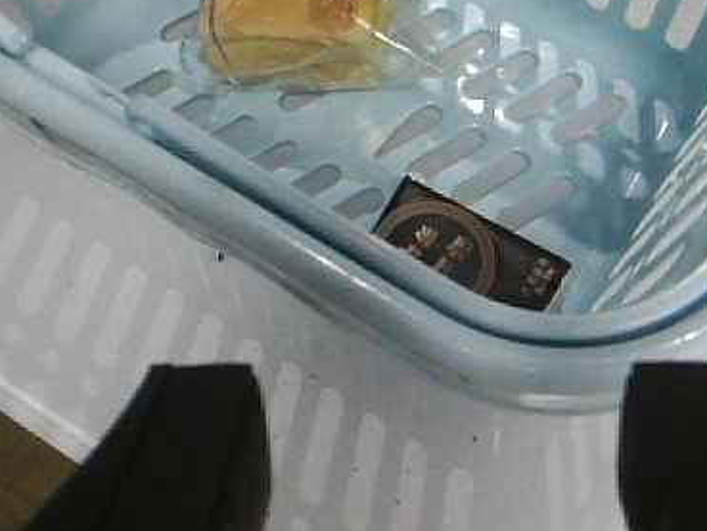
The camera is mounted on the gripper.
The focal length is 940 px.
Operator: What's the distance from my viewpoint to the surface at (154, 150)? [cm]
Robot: 20.5 cm
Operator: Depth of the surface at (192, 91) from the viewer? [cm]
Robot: 41.8 cm
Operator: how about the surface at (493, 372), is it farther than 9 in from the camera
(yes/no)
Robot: no
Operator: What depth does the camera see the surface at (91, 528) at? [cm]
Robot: 8.9 cm
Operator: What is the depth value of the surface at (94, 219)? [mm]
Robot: 406 mm
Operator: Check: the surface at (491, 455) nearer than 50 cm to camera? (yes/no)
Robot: yes
